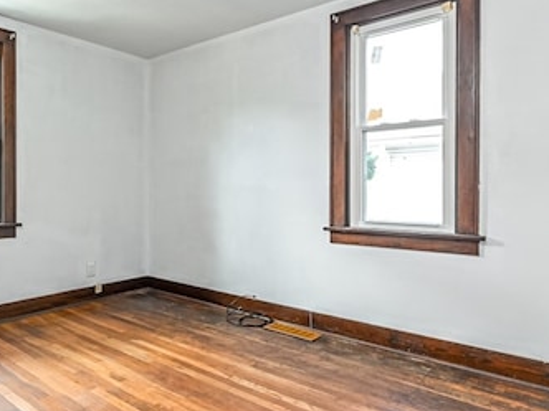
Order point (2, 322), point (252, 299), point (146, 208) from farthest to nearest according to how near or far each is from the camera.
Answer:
1. point (146, 208)
2. point (252, 299)
3. point (2, 322)

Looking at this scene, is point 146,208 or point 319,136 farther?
point 146,208

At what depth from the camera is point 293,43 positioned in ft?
13.0

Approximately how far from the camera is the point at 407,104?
355cm

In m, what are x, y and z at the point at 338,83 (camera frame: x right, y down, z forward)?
(0.44, -0.92, 3.72)

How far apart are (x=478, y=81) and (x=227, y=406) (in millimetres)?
2490

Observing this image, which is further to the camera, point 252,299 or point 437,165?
point 252,299

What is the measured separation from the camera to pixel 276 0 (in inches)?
144

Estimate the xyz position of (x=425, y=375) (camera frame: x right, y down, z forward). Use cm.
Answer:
(88, 104, 305)

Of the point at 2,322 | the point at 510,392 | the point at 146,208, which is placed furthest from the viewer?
the point at 146,208

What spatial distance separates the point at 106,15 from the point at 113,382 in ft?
9.44

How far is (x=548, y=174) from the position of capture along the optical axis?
3054 mm

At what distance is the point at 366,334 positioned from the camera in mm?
3591

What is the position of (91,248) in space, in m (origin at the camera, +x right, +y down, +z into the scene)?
(-1.82, 0.43, 4.33)

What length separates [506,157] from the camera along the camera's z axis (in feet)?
10.4

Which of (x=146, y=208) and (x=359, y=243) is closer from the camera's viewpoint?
(x=359, y=243)

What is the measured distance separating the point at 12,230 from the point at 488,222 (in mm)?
3530

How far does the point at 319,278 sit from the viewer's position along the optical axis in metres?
3.83

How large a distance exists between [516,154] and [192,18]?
2552mm

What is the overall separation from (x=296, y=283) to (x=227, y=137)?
4.89 feet

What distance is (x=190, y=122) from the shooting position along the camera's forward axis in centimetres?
463

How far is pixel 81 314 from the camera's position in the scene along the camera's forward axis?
12.6ft

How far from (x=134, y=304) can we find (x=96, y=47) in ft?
8.48
